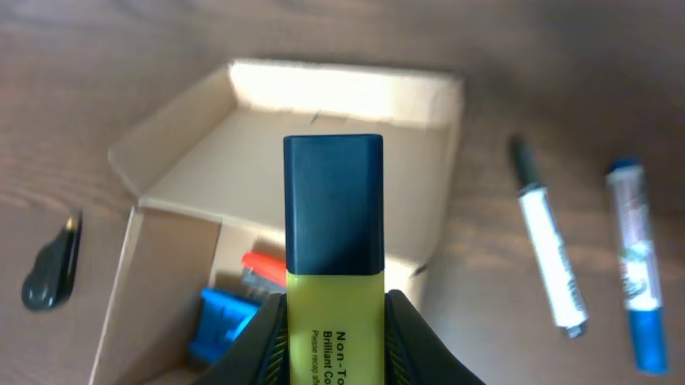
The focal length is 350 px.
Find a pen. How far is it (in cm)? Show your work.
Location: (569, 314)
Edges: (512, 140), (577, 336)
Size in the image = sqrt((577 - 512)^2 + (336 - 140)^2) = 206 px
Physical size: about 14.5 cm
Distance = focal length * physical size / size in the image = 350 * 14.5 / 206 = 24.6 cm
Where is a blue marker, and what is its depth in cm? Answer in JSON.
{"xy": [626, 174], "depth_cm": 23.7}
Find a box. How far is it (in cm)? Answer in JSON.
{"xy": [196, 160], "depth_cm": 26.0}
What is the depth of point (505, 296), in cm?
25.6
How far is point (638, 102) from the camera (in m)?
0.25
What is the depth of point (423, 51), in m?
0.30
